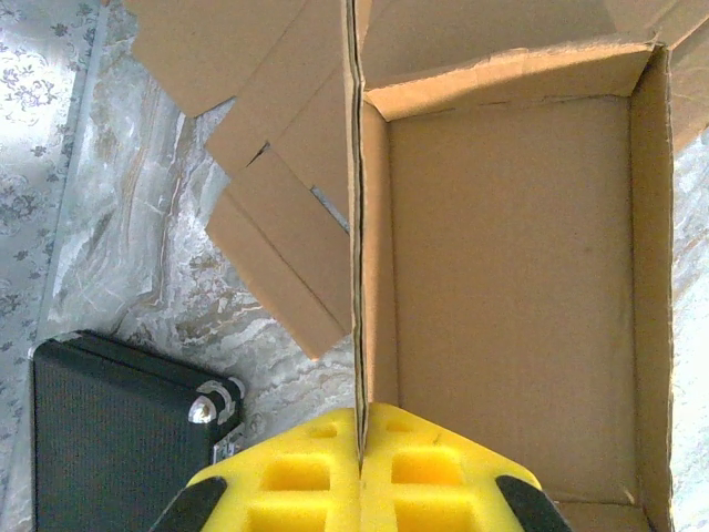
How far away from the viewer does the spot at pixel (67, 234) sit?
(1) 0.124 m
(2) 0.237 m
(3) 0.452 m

(3)

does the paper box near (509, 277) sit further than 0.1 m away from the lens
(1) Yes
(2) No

(1)

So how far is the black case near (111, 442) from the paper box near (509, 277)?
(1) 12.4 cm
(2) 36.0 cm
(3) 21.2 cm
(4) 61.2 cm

(2)

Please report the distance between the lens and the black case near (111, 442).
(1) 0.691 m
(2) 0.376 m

(2)

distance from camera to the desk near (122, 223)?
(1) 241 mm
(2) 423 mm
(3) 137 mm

(2)

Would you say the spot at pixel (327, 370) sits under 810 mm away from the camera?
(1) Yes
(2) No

(1)

